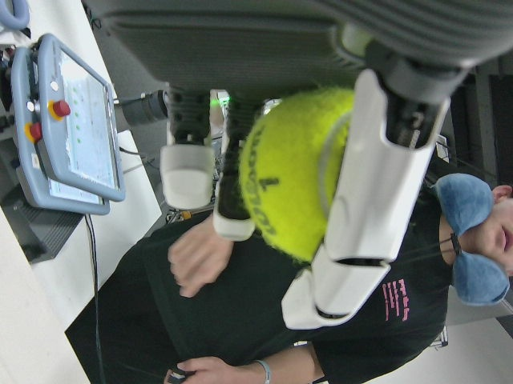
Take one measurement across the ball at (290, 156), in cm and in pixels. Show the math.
Physical size ≈ 4.6 cm
Edges: (272, 245), (305, 91)
Apparent size = √((305 − 272)² + (245 − 91)²) = 157 px
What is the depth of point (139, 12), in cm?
7.5
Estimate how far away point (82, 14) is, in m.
0.960
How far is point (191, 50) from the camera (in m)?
0.087
